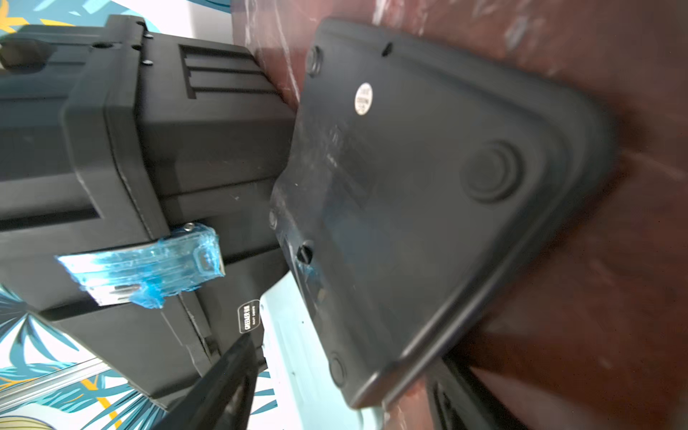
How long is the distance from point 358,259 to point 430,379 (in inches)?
2.02

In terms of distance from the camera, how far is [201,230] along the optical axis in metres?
0.15

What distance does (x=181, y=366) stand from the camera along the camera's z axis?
0.26 meters

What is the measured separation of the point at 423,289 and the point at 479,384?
30 millimetres

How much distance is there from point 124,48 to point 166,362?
0.833ft

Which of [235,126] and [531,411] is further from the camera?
[235,126]

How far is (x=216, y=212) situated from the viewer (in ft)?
0.50

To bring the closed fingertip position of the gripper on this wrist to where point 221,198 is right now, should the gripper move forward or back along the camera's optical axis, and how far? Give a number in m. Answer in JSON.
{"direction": "forward", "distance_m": 0.053}

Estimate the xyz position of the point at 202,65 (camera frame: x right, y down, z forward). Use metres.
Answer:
(-0.108, -0.109, 0.193)

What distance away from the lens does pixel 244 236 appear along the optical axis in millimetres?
178

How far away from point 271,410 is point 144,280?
0.80 m

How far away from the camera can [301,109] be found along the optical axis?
132 mm

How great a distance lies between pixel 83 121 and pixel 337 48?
10.9 cm

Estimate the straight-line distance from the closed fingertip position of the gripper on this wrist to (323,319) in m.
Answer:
0.01

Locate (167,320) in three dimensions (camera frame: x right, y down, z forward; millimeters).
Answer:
(-131, 78, 185)

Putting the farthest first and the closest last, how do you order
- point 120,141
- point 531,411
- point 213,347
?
point 213,347
point 120,141
point 531,411

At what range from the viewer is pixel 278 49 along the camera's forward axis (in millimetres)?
191

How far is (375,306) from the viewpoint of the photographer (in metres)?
0.08

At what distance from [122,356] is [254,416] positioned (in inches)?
27.15

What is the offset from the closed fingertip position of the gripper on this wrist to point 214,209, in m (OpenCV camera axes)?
(-0.077, -0.052, 0.054)

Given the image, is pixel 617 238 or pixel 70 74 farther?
pixel 70 74

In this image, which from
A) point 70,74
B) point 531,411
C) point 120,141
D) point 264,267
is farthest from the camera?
point 264,267

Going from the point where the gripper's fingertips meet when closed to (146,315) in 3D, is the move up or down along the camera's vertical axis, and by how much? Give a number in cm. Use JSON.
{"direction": "down", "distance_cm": 2.3}

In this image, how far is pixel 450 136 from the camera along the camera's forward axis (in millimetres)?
60

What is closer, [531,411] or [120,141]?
[531,411]

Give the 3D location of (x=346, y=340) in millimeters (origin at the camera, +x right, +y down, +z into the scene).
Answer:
(3, 46, 92)

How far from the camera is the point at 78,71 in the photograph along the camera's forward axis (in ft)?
0.45
